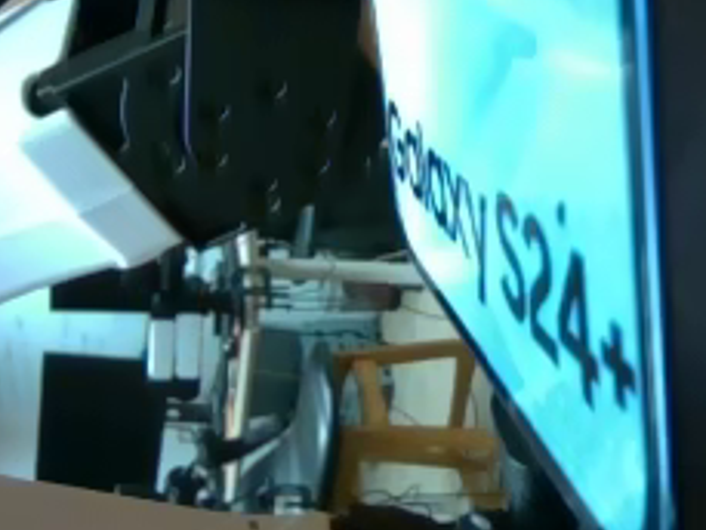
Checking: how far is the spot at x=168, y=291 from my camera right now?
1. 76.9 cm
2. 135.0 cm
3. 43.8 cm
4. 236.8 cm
4. 236.8 cm
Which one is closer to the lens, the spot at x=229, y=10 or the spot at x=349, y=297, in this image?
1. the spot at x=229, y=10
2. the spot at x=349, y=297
1. the spot at x=229, y=10
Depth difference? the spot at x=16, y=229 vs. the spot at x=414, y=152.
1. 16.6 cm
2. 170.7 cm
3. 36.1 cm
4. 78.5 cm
1. 16.6 cm
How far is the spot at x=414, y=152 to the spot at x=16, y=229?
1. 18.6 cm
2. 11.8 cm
1. 18.6 cm
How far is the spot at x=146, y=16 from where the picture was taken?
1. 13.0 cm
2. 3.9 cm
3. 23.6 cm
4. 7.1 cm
3. 23.6 cm
